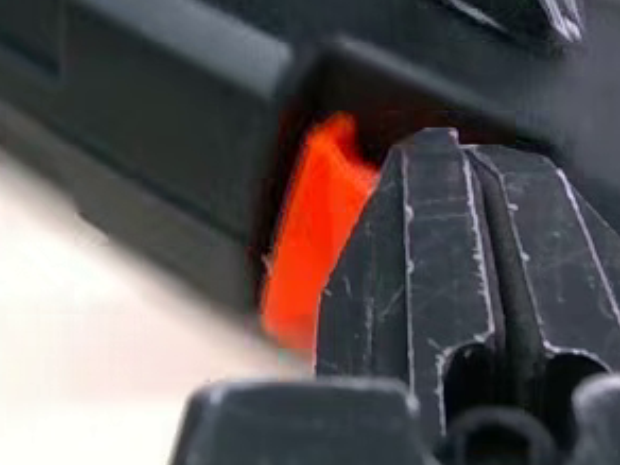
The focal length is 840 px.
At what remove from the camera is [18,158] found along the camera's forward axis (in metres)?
0.169

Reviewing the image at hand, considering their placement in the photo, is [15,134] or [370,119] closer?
[370,119]

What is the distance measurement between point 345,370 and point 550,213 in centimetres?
2.9

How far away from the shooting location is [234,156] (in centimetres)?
12.9

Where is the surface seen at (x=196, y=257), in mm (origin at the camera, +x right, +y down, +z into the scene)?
(-20, 4, 151)

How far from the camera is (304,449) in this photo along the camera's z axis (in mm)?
52

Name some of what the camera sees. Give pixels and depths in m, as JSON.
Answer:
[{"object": "small latch", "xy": [313, 230], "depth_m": 0.120}]

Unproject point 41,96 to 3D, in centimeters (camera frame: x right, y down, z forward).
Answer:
(-4.6, -2.4, 14.8)

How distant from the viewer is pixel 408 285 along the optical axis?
0.225 ft

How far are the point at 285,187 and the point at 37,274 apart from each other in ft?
0.169

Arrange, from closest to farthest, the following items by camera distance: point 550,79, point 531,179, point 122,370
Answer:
point 531,179 < point 550,79 < point 122,370

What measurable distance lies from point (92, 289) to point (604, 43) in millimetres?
95

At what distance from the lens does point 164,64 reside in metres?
0.128

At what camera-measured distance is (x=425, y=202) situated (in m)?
0.079

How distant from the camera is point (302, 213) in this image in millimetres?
122

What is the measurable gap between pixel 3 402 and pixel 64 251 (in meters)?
0.030

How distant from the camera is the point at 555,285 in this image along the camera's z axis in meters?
0.068

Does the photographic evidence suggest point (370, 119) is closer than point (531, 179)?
No
